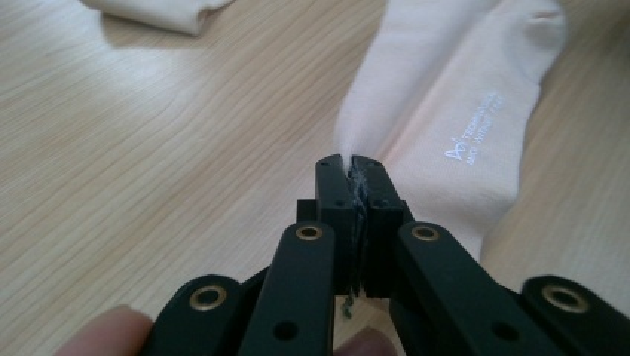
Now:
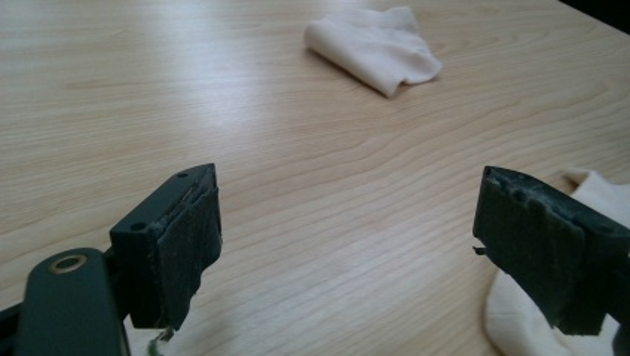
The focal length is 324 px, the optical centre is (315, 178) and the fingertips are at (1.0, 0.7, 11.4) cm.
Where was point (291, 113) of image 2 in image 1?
[93, 101]
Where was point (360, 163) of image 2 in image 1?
[171, 126]
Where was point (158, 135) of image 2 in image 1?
out of view
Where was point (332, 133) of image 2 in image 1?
[140, 105]
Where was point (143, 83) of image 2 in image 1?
out of view
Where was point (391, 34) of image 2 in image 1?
out of view
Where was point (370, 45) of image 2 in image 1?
out of view
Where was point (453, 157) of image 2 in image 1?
[271, 76]
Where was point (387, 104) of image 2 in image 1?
[196, 44]
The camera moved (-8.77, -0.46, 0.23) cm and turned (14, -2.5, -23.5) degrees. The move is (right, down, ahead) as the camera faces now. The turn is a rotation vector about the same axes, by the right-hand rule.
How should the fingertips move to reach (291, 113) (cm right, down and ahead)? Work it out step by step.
Match in image 1: (93, 101)
Lens distortion: small
Without the rotation = (93, 101) rotated by (-14, 2.5, 23.5) degrees = (154, 108)
Shift in x = 154 - 291 = -137 px
Pixels from centre = 154 - 315 = -161 px
Depth = (focal length · move right - pixels from centre · move ahead) / shift = (324 · (-8.77) - (-161) · 0.23) / (-137) = (-2841.48 - (-37.03)) / (-137) = -2804.45 / (-137) = 20.5 cm
Right of the camera = (x - centre x) · depth / focal length = (291 - 315) · 20.5 / 324 = -1.5 cm
Down from the camera = (y - centre y) · depth / focal length = (113 - 178) · 20.5 / 324 = -4.1 cm
From the fingertips = (right, down, depth) - fingertips = (-1.5, -4.1, 20.5) - (1.0, 0.7, 11.4) = (-2.5, -4.8, 9.1) cm
Between the fingers? no
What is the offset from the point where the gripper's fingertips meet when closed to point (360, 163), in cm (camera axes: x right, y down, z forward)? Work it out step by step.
Match in image 1: (171, 126)
Lens distortion: small
Without the rotation = (171, 126) rotated by (-14, 2.5, 23.5) degrees = (207, 156)
Shift in x = 207 - 360 = -153 px
Pixels from centre = 207 - 315 = -108 px
Depth = (focal length · move right - pixels from centre · move ahead) / shift = (324 · (-8.77) - (-108) · 0.23) / (-153) = (-2841.48 - (-24.84)) / (-153) = -2816.64 / (-153) = 18.4 cm
Right of the camera = (x - centre x) · depth / focal length = (360 - 315) · 18.4 / 324 = 2.6 cm
Down from the camera = (y - centre y) · depth / focal length = (163 - 178) · 18.4 / 324 = -0.9 cm
From the fingertips = (right, down, depth) - fingertips = (2.6, -0.9, 18.4) - (1.0, 0.7, 11.4) = (1.6, -1.6, 7.0) cm
Between the fingers? no
